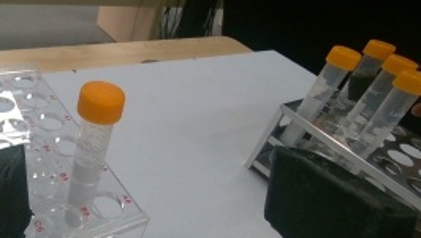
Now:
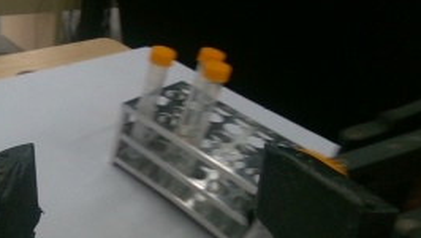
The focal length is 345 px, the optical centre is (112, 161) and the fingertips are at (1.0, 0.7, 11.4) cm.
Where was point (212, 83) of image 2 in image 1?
[403, 93]
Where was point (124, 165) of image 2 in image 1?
[262, 169]
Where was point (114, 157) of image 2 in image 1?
[253, 160]
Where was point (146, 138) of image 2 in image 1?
[300, 144]
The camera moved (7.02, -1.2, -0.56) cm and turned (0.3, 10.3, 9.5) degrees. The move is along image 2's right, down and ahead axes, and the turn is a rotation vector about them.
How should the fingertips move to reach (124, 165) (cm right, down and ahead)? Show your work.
Match in image 1: (262, 169)
Lens distortion: small
With the camera's turn undone = (262, 169) rotated by (-0.3, -10.3, -9.5) degrees = (193, 152)
Disparity in x = 193 - 124 = 69 px
Pixels from centre = 193 - 112 = 81 px
Depth = (focal length · move right - pixels from centre · move ahead) / disparity = (345 · 7.02 - 81 · (-0.56)) / 69 = (2421.9 - (-45.36)) / 69 = 2467.26 / 69 = 35.8 cm
Right of the camera = (x - centre x) · depth / focal length = (124 - 112) · 35.8 / 345 = 1.2 cm
Down from the camera = (y - centre y) · depth / focal length = (165 - 161) · 35.8 / 345 = 0.4 cm
From the fingertips = (right, down, depth) - fingertips = (1.2, 0.4, 35.8) - (1.0, 0.7, 11.4) = (0.2, -0.3, 24.4) cm
Between the fingers? no
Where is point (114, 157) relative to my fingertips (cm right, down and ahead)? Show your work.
Match in image 1: (253, 160)
Lens distortion: small
With the camera's turn undone = (253, 160) rotated by (-0.3, -10.3, -9.5) degrees = (183, 145)
Disparity in x = 183 - 114 = 69 px
Pixels from centre = 183 - 112 = 71 px
Depth = (focal length · move right - pixels from centre · move ahead) / disparity = (345 · 7.02 - 71 · (-0.56)) / 69 = (2421.9 - (-39.76)) / 69 = 2461.66 / 69 = 35.7 cm
Right of the camera = (x - centre x) · depth / focal length = (114 - 112) · 35.7 / 345 = 0.2 cm
Down from the camera = (y - centre y) · depth / focal length = (157 - 161) · 35.7 / 345 = -0.4 cm
From the fingertips = (right, down, depth) - fingertips = (0.2, -0.4, 35.7) - (1.0, 0.7, 11.4) = (-0.8, -1.1, 24.3) cm
Between the fingers? no
